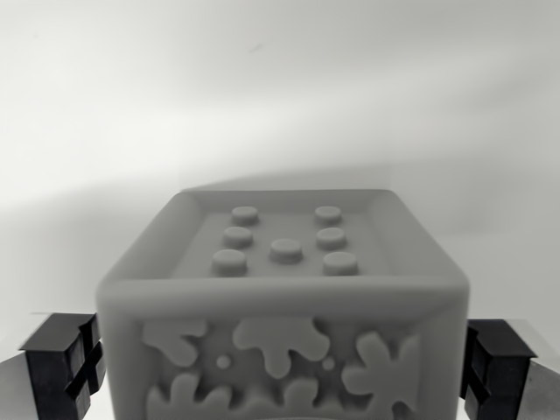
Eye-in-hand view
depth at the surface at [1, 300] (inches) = 5
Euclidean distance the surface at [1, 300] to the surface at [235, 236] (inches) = 3
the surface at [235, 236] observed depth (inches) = 3
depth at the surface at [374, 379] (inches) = 3
